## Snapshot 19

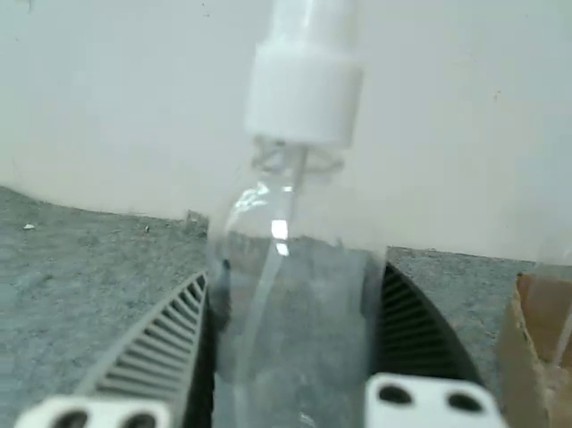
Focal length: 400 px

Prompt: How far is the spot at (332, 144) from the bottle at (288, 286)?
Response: Roughly 1.4 inches.

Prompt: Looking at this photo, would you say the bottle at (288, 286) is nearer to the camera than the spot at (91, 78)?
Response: Yes.

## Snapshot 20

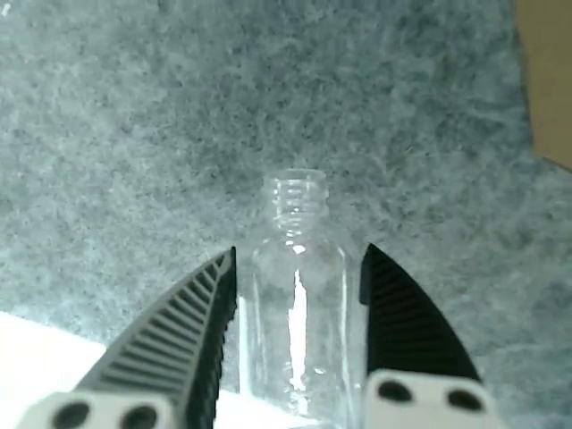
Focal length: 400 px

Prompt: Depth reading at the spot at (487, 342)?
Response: Roughly 6.2 inches.

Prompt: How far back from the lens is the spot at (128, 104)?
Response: Roughly 5.7 inches.

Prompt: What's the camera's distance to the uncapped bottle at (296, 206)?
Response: Roughly 5.8 inches.

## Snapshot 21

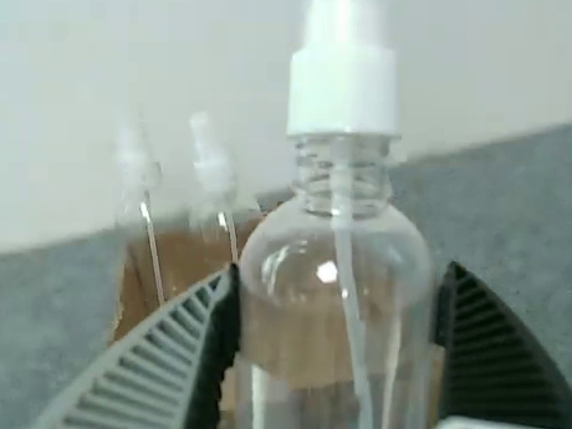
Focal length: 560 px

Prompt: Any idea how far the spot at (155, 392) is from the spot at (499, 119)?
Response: Roughly 23.6 inches.

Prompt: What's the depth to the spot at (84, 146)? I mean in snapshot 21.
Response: Roughly 19.3 inches.

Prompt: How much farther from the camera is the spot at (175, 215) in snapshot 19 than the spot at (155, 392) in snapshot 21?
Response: 17.5 inches.

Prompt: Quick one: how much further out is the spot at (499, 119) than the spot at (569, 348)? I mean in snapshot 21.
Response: Roughly 10.9 inches.

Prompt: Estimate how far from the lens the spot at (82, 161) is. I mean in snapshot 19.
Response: Roughly 21.4 inches.

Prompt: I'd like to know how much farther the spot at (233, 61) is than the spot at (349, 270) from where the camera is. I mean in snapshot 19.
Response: Roughly 12.9 inches.

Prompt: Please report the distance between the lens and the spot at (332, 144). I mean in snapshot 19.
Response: Roughly 3.6 inches.

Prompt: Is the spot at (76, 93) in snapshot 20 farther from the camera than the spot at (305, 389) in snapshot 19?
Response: Yes.

